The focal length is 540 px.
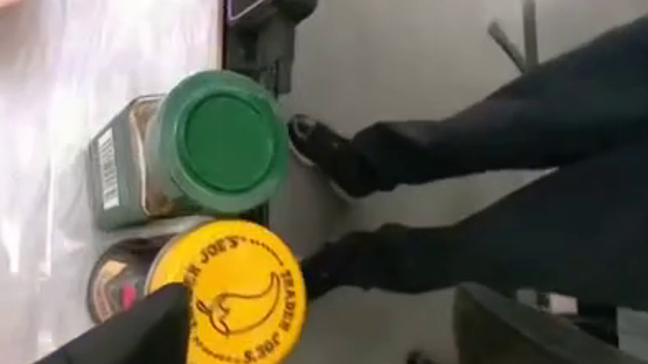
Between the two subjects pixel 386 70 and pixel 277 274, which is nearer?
pixel 277 274

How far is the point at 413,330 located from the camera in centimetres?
123.6

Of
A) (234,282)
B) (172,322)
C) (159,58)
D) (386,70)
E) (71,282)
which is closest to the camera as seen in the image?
(172,322)

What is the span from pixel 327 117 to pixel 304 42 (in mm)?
151

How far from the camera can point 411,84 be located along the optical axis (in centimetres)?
116.8

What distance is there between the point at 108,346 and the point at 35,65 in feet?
0.697

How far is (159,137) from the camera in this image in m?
0.161

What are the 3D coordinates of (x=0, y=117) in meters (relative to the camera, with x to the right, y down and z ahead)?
(-0.144, -0.029, 0.227)

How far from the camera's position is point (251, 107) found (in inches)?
6.87

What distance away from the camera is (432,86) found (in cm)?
120.4

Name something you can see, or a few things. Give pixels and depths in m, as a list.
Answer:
- yellow-lidded spice jar (228, 300): 0.142 m

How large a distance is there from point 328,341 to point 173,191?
993mm

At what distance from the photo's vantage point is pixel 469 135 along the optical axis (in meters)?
0.834

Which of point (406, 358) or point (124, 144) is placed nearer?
point (124, 144)

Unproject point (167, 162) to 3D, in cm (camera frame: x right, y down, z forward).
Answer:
(-4.8, -0.6, 15.9)

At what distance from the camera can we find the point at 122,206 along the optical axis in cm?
20.1

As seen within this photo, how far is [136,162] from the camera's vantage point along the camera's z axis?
0.185 meters

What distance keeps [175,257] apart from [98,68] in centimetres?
15.6
